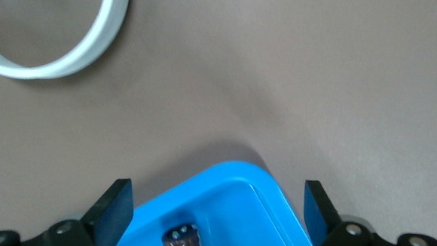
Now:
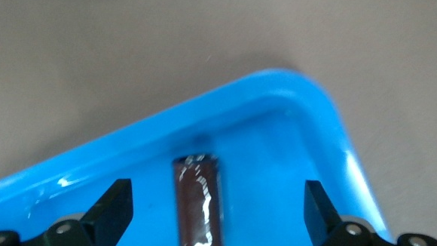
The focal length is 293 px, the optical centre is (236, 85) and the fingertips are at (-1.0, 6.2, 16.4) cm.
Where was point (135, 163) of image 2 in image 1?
[132, 239]
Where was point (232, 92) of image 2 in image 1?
[202, 182]
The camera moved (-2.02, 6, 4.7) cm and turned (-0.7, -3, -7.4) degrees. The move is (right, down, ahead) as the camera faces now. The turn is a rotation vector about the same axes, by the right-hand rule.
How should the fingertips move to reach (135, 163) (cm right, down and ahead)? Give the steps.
In image 1: (132, 239)
Lens distortion: small
Without the rotation = (132, 239) rotated by (0.7, 3, 7.4) degrees = (131, 218)
Disparity in y = 218 − 163 = 55 px
Pixels from centre = 218 − 85 = 133 px
Depth = (focal length × move down − pixels from centre × move ahead) ÷ disparity = (293 × 6 − 133 × 4.7) ÷ 55 = (1758 − 625.1) ÷ 55 = 1132.9 ÷ 55 = 20.6 cm
Right of the camera = (x − centre x) × depth ÷ focal length = (135 − 236) × 20.6 ÷ 293 = -7.1 cm
Down from the camera = (y − centre y) × depth ÷ focal length = (163 − 85) × 20.6 ÷ 293 = 5.5 cm
From the fingertips = (right, down, depth) − fingertips = (-7.1, 5.5, 20.6) − (-1.0, 6.2, 16.4) = (-6.1, -0.7, 4.2) cm
Is that point where the fingertips would close? no
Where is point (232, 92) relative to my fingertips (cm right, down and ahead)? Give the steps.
In image 1: (202, 182)
Lens distortion: small
Without the rotation = (202, 182) rotated by (0.7, 3, 7.4) degrees = (206, 173)
Disparity in y = 173 − 92 = 81 px
Pixels from centre = 173 − 85 = 88 px
Depth = (focal length × move down − pixels from centre × move ahead) ÷ disparity = (293 × 6 − 88 × 4.7) ÷ 81 = (1758 − 413.6) ÷ 81 = 1344.4 ÷ 81 = 16.6 cm
Right of the camera = (x − centre x) × depth ÷ focal length = (232 − 236) × 16.6 ÷ 293 = -0.2 cm
Down from the camera = (y − centre y) × depth ÷ focal length = (92 − 85) × 16.6 ÷ 293 = 0.4 cm
From the fingertips = (right, down, depth) − fingertips = (-0.2, 0.4, 16.6) − (-1.0, 6.2, 16.4) = (0.8, -5.8, 0.2) cm
Is that point where the fingertips would close? no
